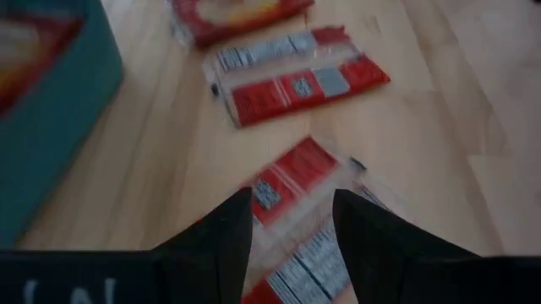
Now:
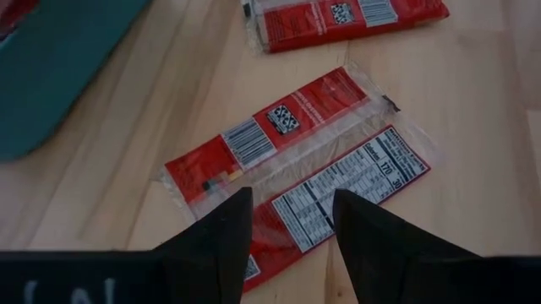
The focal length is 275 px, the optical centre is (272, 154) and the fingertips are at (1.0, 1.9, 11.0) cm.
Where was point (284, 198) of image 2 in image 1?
[277, 273]
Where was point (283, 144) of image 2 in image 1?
[269, 219]
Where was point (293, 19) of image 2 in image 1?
[259, 95]
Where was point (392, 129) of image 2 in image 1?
[364, 189]
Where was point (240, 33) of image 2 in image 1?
[210, 111]
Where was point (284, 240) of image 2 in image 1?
out of view
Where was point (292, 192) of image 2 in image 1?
[284, 267]
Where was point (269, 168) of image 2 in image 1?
[260, 244]
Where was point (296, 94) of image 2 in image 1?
[274, 167]
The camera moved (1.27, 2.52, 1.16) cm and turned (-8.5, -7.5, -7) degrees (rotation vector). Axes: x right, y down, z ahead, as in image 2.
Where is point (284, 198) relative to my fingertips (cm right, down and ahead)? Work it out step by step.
Same point in image 1: (277, 273)
Lens distortion: small
With the camera's turn undone = (277, 273) rotated by (8.5, 7.5, 7) degrees = (301, 230)
Parallax in y = 230 - 198 = 32 px
Pixels from centre = 230 - 154 = 76 px
Depth = (focal length * move down - pixels from centre * move ahead) / parallax = (275 * 2.52 - 76 * 1.16) / 32 = (693 - 88.16) / 32 = 604.84 / 32 = 18.9 cm
Right of the camera = (x - centre x) * depth / focal length = (284 - 272) * 18.9 / 275 = 0.8 cm
Down from the camera = (y - centre y) * depth / focal length = (198 - 154) * 18.9 / 275 = 3.0 cm
Offset = (right, down, depth) - fingertips = (0.8, 3.0, 18.9) - (1.0, 1.9, 11.0) = (-0.2, 1.1, 7.9) cm
Would closing now pinch that exact spot? no
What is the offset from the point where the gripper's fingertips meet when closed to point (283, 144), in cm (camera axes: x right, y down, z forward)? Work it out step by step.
Same point in image 1: (269, 219)
Lens distortion: small
With the camera's turn undone = (269, 219) rotated by (8.5, 7.5, 7) degrees = (299, 179)
Parallax in y = 179 - 144 = 35 px
Pixels from centre = 179 - 154 = 25 px
Depth = (focal length * move down - pixels from centre * move ahead) / parallax = (275 * 2.52 - 25 * 1.16) / 35 = (693 - 29) / 35 = 664 / 35 = 19.0 cm
Right of the camera = (x - centre x) * depth / focal length = (283 - 272) * 19.0 / 275 = 0.8 cm
Down from the camera = (y - centre y) * depth / focal length = (144 - 154) * 19.0 / 275 = -0.7 cm
Offset = (right, down, depth) - fingertips = (0.8, -0.7, 19.0) - (1.0, 1.9, 11.0) = (-0.2, -2.6, 8.0) cm
Would closing now pinch that exact spot? no
